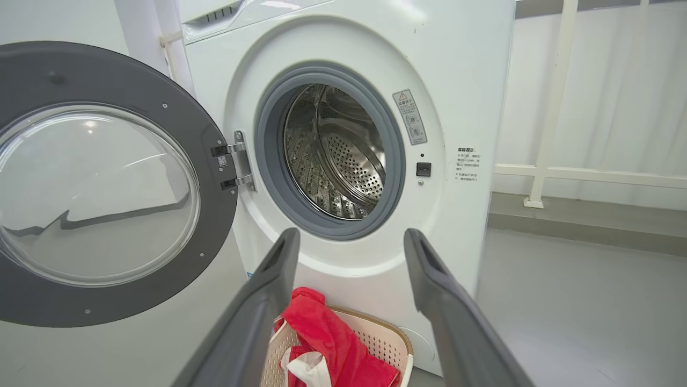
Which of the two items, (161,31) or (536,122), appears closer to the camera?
(536,122)

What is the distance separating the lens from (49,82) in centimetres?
35.8

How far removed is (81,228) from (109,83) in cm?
23.6

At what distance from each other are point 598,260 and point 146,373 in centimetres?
144.3

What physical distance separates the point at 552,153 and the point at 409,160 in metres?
1.09

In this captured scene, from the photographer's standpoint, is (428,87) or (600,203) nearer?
(428,87)

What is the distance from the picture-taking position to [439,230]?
425 millimetres

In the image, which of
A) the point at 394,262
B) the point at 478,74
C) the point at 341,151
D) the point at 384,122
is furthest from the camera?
the point at 341,151

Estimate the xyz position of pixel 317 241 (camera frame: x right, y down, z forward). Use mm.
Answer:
(-55, 60, 603)

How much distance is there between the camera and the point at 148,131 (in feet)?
1.47

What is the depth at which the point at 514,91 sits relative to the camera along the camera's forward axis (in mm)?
1107

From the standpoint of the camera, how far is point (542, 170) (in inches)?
42.83

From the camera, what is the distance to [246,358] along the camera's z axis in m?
0.06

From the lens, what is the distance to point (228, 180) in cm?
58.9

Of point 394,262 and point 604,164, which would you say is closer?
point 394,262

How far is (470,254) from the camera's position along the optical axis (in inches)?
16.32

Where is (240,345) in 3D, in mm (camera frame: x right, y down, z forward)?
(-24, 31, 63)

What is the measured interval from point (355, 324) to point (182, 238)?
413 millimetres

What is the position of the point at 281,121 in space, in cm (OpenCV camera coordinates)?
(-13.4, -20.8, 58.7)

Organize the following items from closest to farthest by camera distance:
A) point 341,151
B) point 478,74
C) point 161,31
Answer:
point 478,74 → point 341,151 → point 161,31

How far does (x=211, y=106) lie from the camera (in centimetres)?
57.4

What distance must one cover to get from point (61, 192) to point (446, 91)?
57.3 cm

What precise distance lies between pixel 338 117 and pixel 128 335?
94.0 cm
